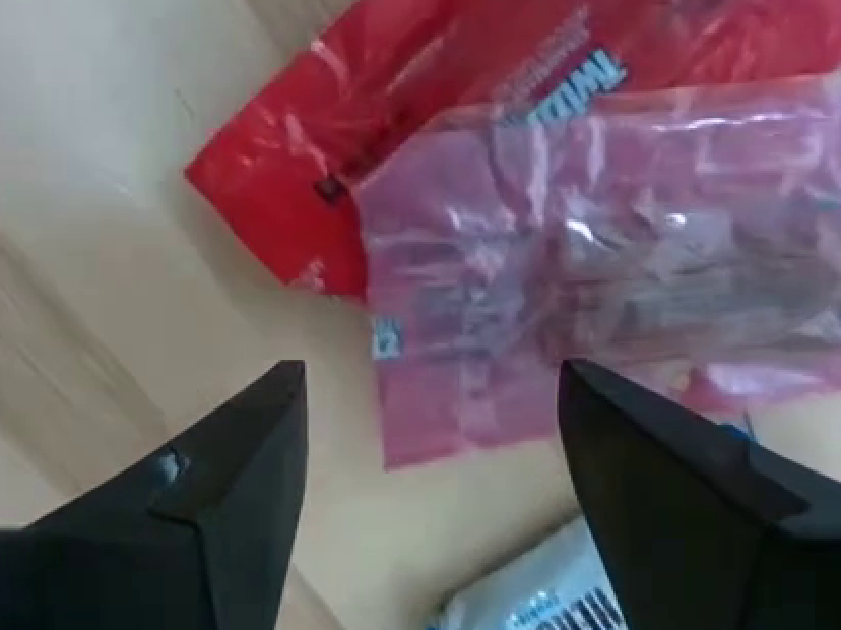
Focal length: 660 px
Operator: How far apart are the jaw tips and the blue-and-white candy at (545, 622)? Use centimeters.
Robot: 5.4 cm
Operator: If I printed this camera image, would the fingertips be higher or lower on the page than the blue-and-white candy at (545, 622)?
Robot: higher
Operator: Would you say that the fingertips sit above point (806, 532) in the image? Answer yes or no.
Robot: yes
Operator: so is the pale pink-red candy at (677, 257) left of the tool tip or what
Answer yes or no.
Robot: no
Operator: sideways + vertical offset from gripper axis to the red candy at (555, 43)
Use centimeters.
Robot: 1.6 cm to the right and 5.4 cm up
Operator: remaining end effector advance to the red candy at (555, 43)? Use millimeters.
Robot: 16 mm
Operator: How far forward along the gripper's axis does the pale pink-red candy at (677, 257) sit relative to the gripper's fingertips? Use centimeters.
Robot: 1.0 cm
